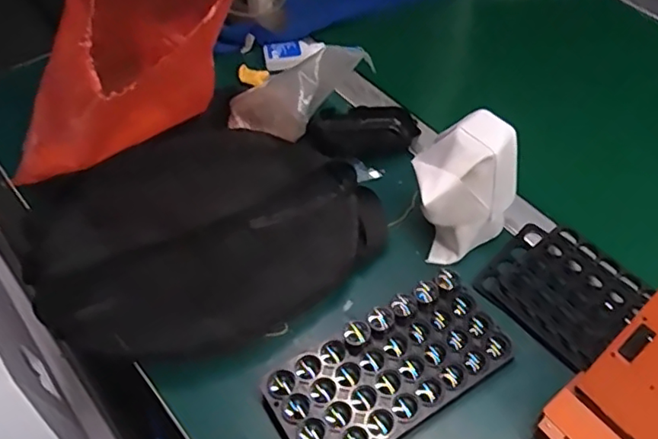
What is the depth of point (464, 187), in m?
0.491
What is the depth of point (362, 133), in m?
0.613
